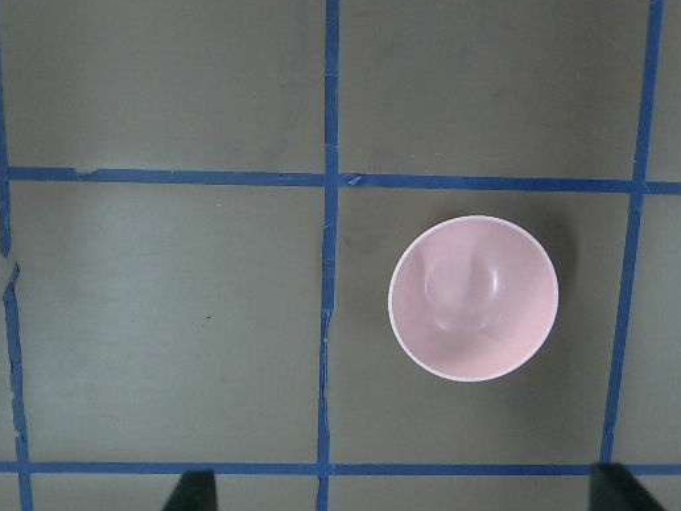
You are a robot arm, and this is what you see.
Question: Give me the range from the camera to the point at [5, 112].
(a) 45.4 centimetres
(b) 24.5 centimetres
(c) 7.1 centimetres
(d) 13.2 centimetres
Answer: (a) 45.4 centimetres

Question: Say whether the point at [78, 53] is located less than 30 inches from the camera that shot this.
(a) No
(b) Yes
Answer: (b) Yes

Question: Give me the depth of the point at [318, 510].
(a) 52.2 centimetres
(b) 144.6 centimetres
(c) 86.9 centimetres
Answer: (a) 52.2 centimetres

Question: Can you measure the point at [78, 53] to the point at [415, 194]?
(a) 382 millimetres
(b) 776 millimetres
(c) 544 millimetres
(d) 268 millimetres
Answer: (d) 268 millimetres

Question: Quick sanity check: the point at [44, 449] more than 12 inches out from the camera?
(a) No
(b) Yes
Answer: (b) Yes

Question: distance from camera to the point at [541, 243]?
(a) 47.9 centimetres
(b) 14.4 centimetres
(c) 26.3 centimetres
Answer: (a) 47.9 centimetres

